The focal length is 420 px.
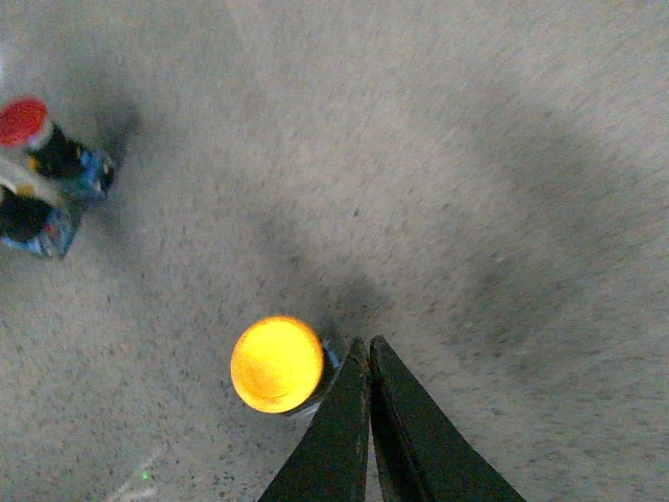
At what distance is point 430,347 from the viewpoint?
22.7 centimetres

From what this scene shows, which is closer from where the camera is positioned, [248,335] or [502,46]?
[248,335]

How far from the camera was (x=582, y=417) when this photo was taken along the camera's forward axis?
0.20 m

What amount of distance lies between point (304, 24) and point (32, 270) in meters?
0.29

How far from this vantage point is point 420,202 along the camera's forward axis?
0.26m

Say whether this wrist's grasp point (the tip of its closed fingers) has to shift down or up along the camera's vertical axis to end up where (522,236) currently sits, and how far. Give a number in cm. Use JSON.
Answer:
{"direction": "up", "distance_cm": 3.4}

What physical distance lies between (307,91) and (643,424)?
0.959 ft

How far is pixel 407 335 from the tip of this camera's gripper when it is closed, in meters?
0.14

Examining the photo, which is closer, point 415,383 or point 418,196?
point 415,383

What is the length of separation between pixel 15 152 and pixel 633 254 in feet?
1.29

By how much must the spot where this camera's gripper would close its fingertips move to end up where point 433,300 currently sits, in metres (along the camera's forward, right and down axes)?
(0.137, 0.048, 0.003)

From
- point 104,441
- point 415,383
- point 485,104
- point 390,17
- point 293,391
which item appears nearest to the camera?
point 415,383

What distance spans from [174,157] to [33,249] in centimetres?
11.4

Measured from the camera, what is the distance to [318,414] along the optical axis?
7.2cm

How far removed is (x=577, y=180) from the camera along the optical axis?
252mm

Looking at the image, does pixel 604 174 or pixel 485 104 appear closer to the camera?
pixel 604 174

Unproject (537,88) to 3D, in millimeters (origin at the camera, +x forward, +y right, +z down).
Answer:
(285, 140, -116)

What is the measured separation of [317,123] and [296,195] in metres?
0.06

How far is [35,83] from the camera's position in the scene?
0.38m

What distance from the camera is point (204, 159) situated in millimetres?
309

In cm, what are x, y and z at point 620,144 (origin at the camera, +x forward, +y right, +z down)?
(25.7, 17.8, -6.9)

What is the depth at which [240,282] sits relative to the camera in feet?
0.86

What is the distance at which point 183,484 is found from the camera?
8.68 inches

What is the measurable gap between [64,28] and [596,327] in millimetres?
513

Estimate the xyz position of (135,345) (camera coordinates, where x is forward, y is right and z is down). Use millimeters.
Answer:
(258, -124, 56)

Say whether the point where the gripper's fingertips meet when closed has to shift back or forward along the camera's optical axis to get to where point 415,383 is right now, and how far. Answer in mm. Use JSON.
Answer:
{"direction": "back", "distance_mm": 19}

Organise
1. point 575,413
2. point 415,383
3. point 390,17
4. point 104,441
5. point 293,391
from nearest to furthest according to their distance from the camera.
point 415,383 → point 293,391 → point 575,413 → point 104,441 → point 390,17
